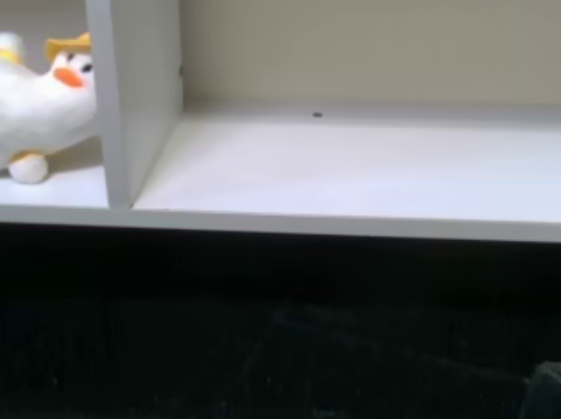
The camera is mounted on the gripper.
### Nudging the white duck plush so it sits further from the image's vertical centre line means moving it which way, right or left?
left

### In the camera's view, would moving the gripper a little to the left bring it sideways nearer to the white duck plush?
yes

